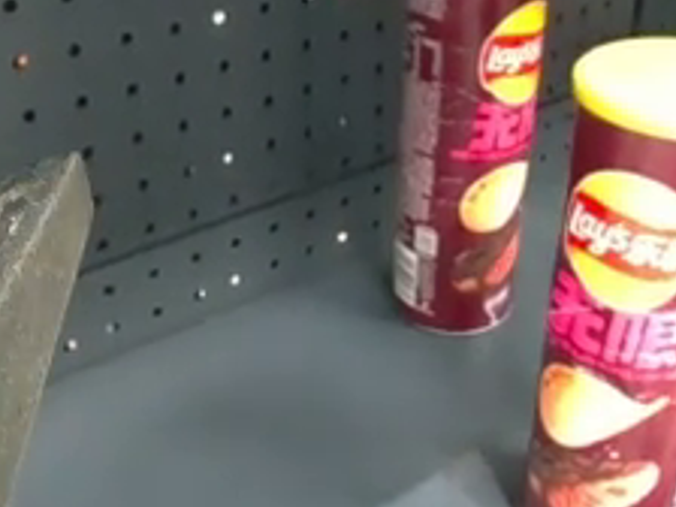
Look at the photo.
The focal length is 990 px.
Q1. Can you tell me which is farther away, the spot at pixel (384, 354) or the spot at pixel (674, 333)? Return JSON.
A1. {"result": "spot at pixel (384, 354)"}

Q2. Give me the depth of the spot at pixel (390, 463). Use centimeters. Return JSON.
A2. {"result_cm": 47.4}

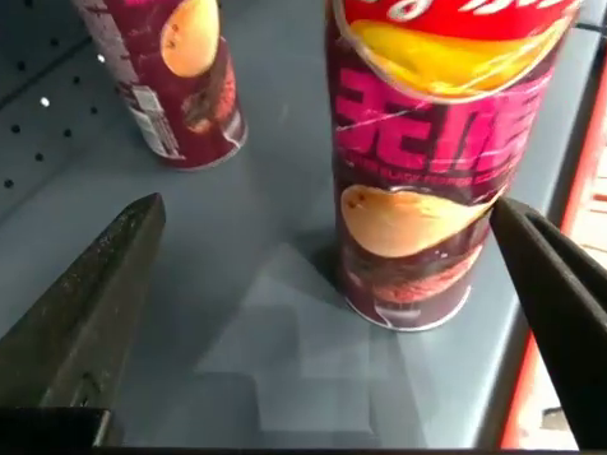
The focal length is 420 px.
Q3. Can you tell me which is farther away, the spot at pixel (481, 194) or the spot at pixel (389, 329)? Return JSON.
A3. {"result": "spot at pixel (389, 329)"}

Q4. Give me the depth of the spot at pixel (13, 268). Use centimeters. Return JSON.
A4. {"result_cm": 23.4}

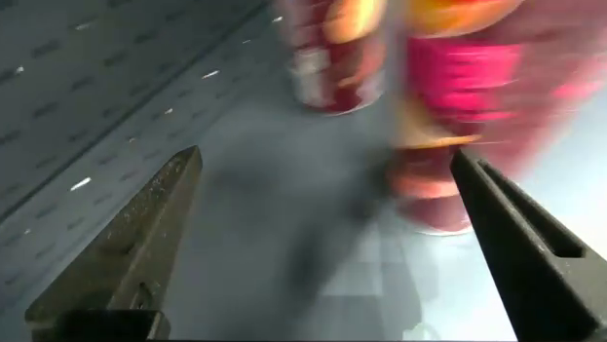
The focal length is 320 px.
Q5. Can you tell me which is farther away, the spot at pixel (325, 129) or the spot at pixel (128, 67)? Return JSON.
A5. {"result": "spot at pixel (325, 129)"}

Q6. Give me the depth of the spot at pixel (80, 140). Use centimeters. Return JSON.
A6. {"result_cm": 20.4}

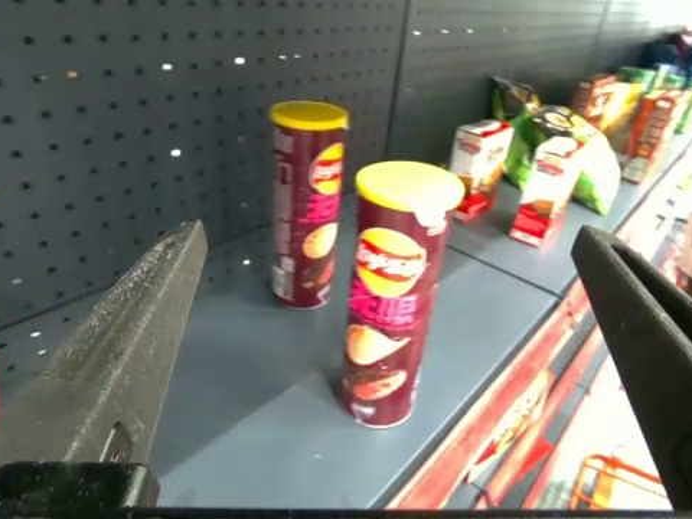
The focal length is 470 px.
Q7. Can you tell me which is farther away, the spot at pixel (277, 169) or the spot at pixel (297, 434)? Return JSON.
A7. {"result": "spot at pixel (277, 169)"}

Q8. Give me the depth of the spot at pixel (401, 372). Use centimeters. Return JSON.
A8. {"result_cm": 36.9}

